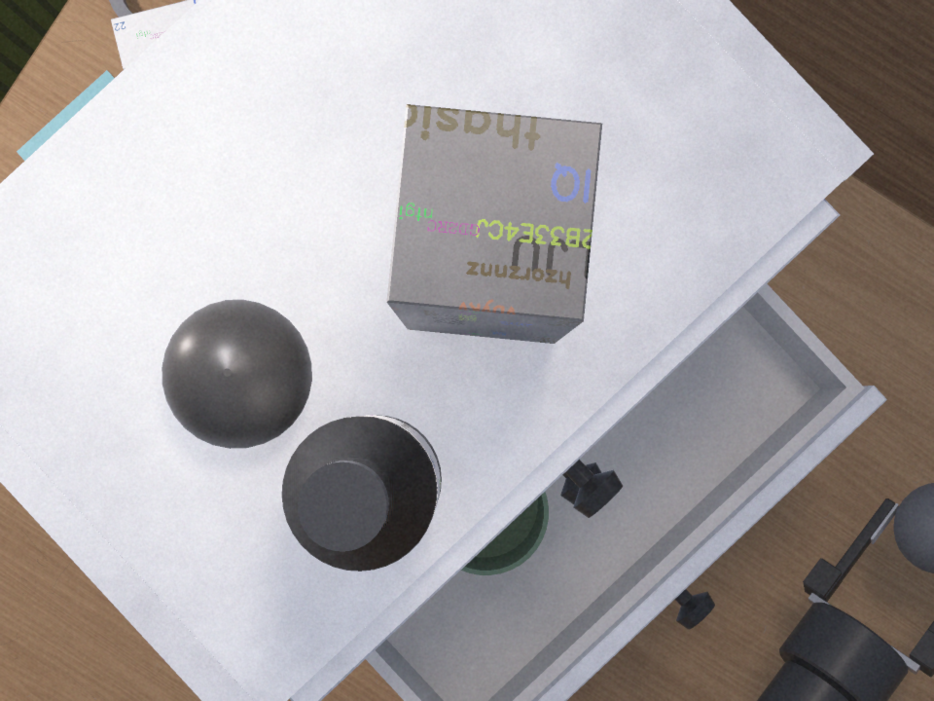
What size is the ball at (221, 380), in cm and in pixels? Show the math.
Actual span ≈ 6.5 cm
Endpoints: (169, 407), (302, 340)
Span in pixels = √((302 - 169)² + (407 - 340)²) = 149 px
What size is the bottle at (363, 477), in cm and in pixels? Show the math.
Actual span ≈ 6.0 cm
Endpoints: (341, 567), (379, 415)
Span in pixels = √((379 - 341)² + (567 - 415)²) = 157 px
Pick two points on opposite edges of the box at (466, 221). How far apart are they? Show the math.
Actual span ≈ 6.8 cm
Endpoints: (395, 215), (590, 234)
Span in pixels = √((590 - 395)² + (234 - 215)²) = 196 px
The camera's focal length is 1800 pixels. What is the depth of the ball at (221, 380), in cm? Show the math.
Distance from the camera = focal length × actual span / span in pixels = 1800 × 6.5 / 149 = 78.5 cm
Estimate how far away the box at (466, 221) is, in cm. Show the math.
Distance from the camera = focal length × actual span / span in pixels = 1800 × 6.8 / 196 = 62.4 cm
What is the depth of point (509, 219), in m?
0.62
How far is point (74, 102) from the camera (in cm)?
149.5
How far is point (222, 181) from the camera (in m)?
0.84
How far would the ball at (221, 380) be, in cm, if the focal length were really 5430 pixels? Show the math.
Distance from the camera = focal length × actual span / span in pixels = 5430 × 6.5 / 149 = 236.9 cm
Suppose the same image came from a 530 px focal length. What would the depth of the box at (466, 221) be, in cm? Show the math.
Distance from the camera = focal length × actual span / span in pixels = 530 × 6.8 / 196 = 18.4 cm
